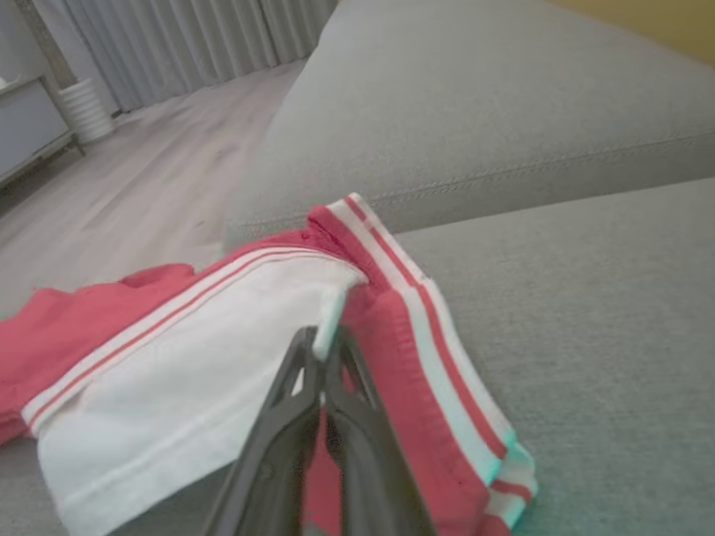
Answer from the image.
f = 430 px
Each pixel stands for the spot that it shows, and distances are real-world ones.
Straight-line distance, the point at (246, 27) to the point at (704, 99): 3.3 m.
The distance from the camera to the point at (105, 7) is 3.1 m.
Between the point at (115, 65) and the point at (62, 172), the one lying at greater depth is the point at (115, 65).
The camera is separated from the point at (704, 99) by 0.4 m.
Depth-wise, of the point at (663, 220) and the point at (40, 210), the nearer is the point at (663, 220).
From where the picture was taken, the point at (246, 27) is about 3.1 m away.
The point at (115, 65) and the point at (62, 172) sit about 1.3 m from each other.
